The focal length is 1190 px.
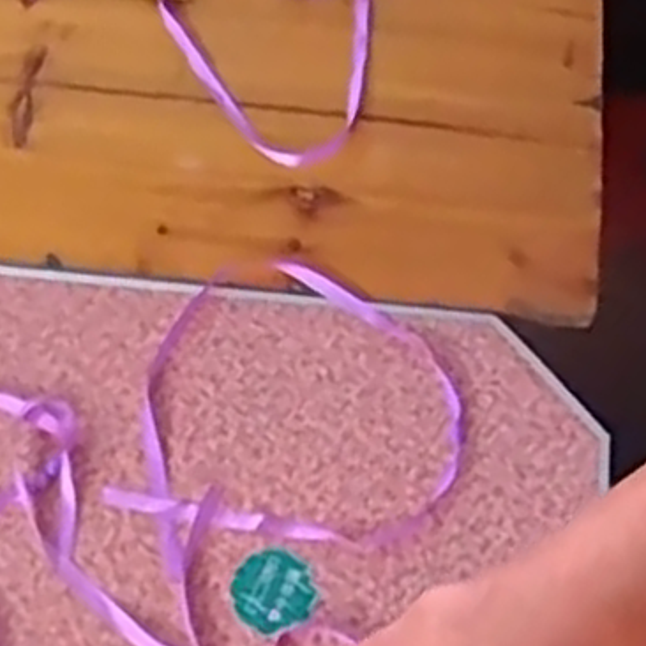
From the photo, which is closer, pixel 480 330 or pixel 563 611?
pixel 563 611

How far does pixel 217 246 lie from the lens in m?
0.76

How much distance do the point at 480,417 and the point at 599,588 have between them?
14.19 inches

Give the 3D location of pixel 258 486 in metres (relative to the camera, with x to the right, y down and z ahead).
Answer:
(-0.037, 0.093, 0.689)

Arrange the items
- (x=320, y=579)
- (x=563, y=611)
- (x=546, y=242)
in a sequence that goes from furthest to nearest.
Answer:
(x=546, y=242) → (x=320, y=579) → (x=563, y=611)

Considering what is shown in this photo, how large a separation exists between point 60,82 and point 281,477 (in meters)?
0.32

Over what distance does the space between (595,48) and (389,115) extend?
6.17 inches

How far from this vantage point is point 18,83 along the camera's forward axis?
0.80 meters

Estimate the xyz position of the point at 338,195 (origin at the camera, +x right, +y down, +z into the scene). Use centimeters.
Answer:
(1.0, -8.3, 76.4)

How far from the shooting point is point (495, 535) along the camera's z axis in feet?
2.23

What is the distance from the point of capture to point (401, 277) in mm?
751

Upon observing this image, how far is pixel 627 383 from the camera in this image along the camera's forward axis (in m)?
1.40

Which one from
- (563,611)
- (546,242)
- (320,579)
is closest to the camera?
(563,611)

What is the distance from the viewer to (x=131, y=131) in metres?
0.79

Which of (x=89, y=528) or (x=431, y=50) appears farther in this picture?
(x=431, y=50)

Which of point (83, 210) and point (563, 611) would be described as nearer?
point (563, 611)

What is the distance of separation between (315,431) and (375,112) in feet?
0.74

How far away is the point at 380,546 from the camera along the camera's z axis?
0.68m

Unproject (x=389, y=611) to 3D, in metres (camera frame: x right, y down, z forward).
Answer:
(0.035, 0.155, 0.661)

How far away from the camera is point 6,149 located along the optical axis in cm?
78.2

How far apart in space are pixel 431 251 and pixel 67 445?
25.3cm

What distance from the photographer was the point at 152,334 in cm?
72.8

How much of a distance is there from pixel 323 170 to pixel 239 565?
0.26 m
